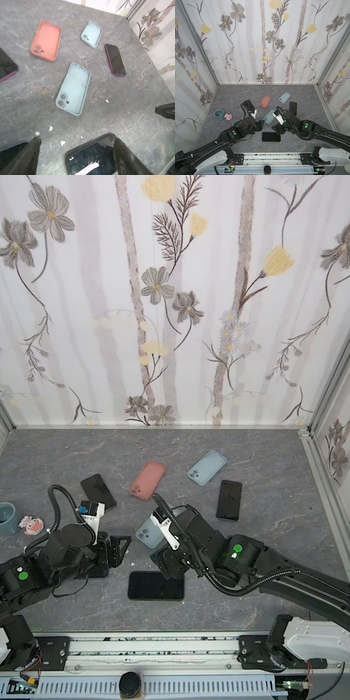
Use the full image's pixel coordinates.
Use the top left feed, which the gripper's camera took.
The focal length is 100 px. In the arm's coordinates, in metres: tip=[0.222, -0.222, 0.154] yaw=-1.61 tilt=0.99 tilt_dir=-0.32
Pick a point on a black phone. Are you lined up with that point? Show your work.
Black phone: pixel (91, 157)
Spot straight below the gripper: (50, 141)
Gap right in the image ≈ 0.098 m
Gap up in the image ≈ -0.033 m
Image right, in the arm's axes = (cos(yaw), sin(yaw)) = (cos(-1.61), sin(-1.61)) = (-0.039, -0.999)
Image up, in the arm's axes = (-sin(yaw), cos(yaw)) = (0.999, -0.039)
Move = gap right * image right + gap up * image up = 0.098 * (-0.039, -0.999) + (-0.033) * (0.999, -0.039) = (-0.037, -0.097) m
Target = tip + move = (0.222, -0.222) + (-0.037, -0.097) = (0.185, -0.319) m
Distance to move = sqrt((-0.037)^2 + (-0.097)^2) = 0.104 m
Lined up (within 0.02 m)? 0.104 >= 0.02, so no
